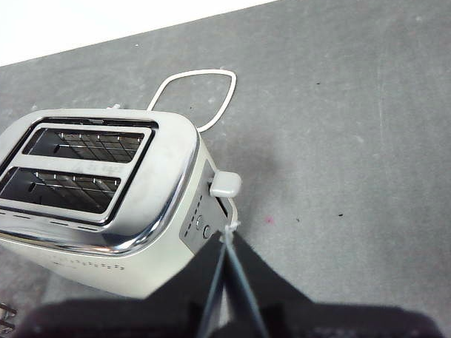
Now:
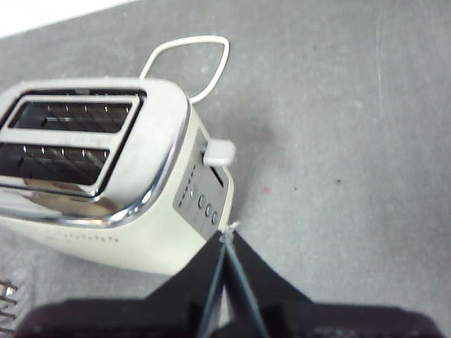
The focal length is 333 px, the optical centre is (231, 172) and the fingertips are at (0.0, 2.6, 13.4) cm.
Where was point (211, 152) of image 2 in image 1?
[217, 183]
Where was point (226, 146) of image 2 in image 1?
[232, 177]
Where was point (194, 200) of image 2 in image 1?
[199, 230]
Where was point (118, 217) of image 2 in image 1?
[125, 245]
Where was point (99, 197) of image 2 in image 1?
[108, 225]
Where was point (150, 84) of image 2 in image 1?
[162, 117]
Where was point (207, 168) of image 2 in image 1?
[213, 198]
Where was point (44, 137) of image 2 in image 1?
[57, 163]
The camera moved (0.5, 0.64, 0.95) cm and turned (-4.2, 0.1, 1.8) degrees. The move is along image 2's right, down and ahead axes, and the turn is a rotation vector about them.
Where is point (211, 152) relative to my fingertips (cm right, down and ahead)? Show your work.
Same point in image 1: (217, 183)
Lens distortion: small
Without the rotation = (217, 183) rotated by (4.2, -0.1, -1.8) degrees = (216, 159)
Shift in y = 159 - 152 = 7 px, too small to triangulate
Depth ≈ 31.5 cm
Right of the camera = (x - centre x) * depth / focal length = (211 - 231) * 31.5 / 333 = -1.9 cm
Down from the camera = (y - centre y) * depth / focal length = (152 - 172) * 31.5 / 333 = -1.9 cm
Offset = (right, down, depth) - fingertips = (-1.9, -1.9, 31.5) - (0.0, 2.6, 13.4) = (-1.9, -4.5, 18.1) cm
Is that point where the fingertips would close? no
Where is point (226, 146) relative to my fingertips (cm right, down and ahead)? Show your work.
Same point in image 1: (232, 177)
Lens distortion: small
Without the rotation = (232, 177) rotated by (4.2, -0.1, -1.8) degrees = (231, 153)
Shift in y = 153 - 146 = 7 px, too small to triangulate
Depth ≈ 31.6 cm
Right of the camera = (x - centre x) * depth / focal length = (226 - 231) * 31.6 / 333 = -0.5 cm
Down from the camera = (y - centre y) * depth / focal length = (146 - 172) * 31.6 / 333 = -2.5 cm
Offset = (right, down, depth) - fingertips = (-0.5, -2.5, 31.6) - (0.0, 2.6, 13.4) = (-0.5, -5.1, 18.2) cm
Is that point where the fingertips would close? no
